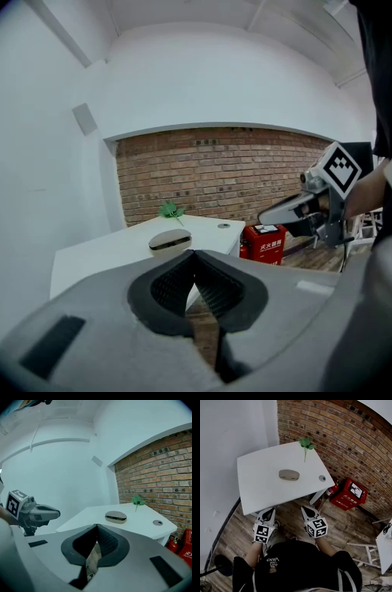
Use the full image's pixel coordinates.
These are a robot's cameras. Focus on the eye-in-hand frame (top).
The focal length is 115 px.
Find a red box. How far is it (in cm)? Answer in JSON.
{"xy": [262, 243], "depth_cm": 83.7}
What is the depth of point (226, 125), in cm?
85.5
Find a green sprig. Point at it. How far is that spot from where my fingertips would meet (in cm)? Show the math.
Where the fingertips would meet: at (202, 247), depth ≈ 11.0 cm
Green sprig: at (171, 209), depth ≈ 81.1 cm
Ahead = object depth - fingertip depth = 81.1 - 11.0 = 70.1 cm
Right of the fingertips ≈ -16.7 cm
Down from the fingertips ≈ 5.4 cm
Total distance = √(ahead² + right² + down²) = √(70.1² + (-16.7)² + 5.4²) = 72.3 cm
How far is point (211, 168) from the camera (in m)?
0.954
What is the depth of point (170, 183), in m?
0.944
